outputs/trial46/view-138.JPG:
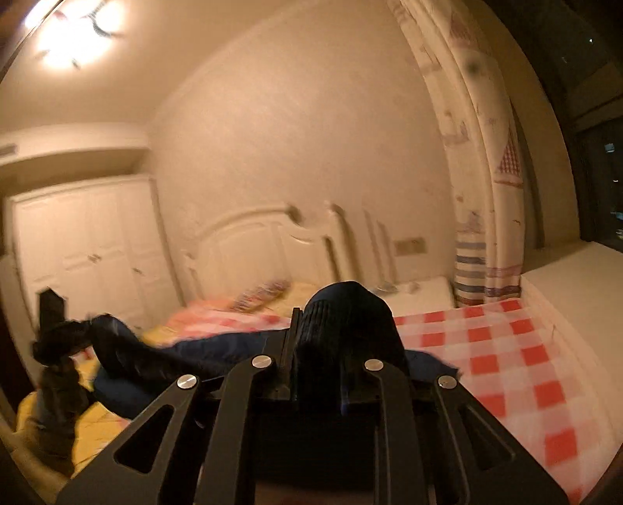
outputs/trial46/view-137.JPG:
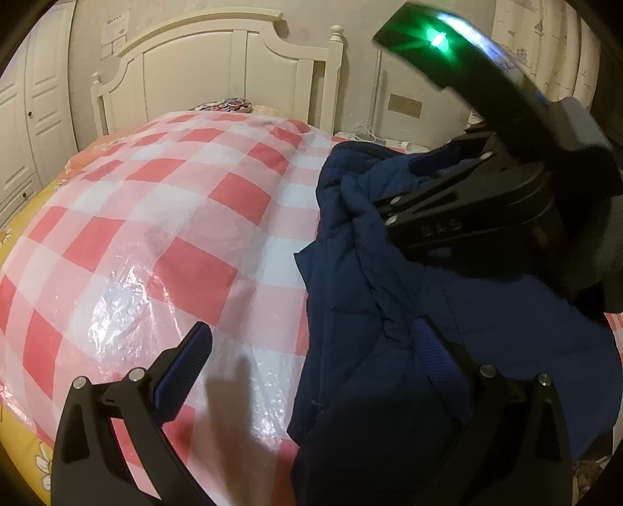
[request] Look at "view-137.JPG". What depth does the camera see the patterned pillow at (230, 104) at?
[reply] 772 millimetres
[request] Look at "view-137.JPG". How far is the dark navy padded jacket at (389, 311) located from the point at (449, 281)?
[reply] 40 millimetres
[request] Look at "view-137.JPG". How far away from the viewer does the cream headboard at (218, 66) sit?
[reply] 840 millimetres
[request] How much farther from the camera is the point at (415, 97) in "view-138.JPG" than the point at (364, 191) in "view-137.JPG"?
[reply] 827 millimetres
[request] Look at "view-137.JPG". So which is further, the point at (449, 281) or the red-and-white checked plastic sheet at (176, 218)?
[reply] the red-and-white checked plastic sheet at (176, 218)
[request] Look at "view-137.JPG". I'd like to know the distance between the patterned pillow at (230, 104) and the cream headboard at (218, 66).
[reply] 362 millimetres
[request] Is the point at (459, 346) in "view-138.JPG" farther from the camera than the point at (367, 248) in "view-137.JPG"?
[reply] yes
